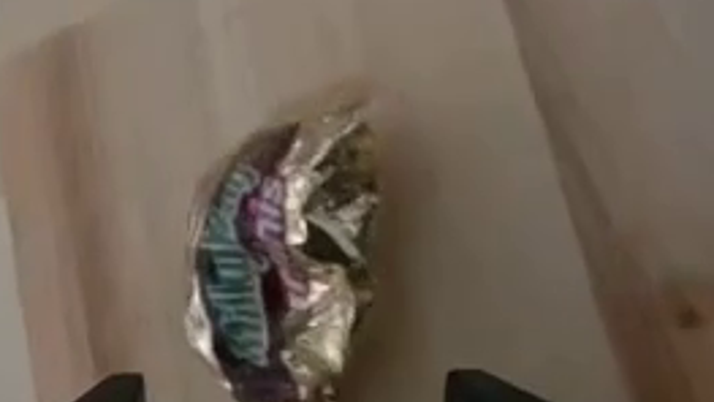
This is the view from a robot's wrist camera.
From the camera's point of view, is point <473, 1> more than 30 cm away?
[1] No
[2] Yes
1
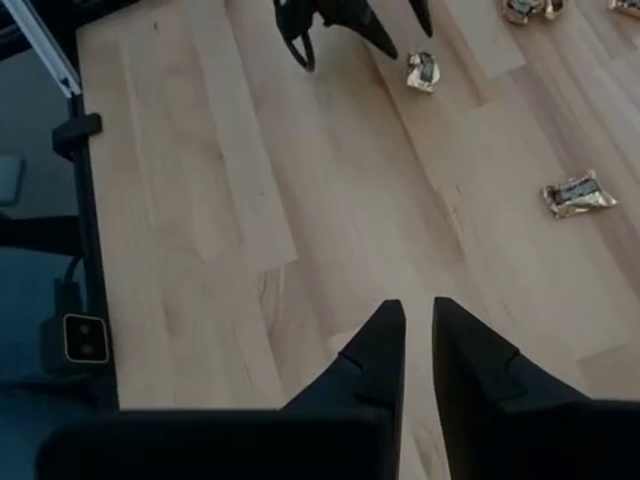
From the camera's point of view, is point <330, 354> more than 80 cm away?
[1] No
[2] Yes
1
